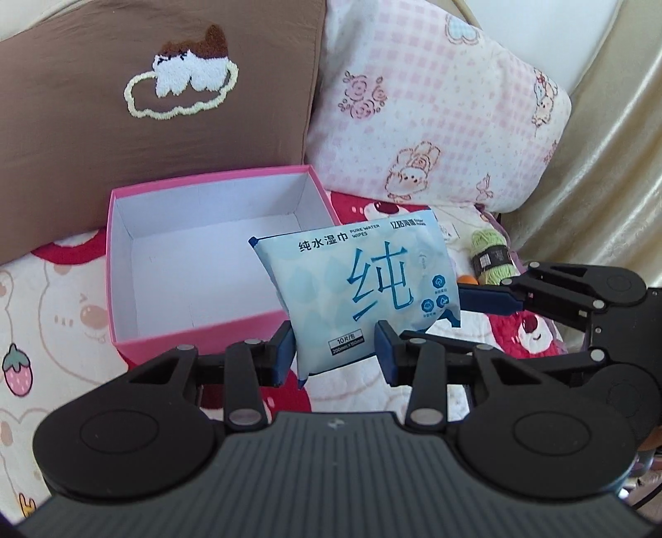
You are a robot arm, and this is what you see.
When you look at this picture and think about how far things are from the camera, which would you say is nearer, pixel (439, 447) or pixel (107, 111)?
pixel (439, 447)
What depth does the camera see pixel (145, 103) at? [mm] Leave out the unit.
308
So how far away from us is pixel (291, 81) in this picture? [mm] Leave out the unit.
373
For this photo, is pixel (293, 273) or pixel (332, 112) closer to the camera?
pixel (293, 273)
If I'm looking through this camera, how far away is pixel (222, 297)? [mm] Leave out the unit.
405
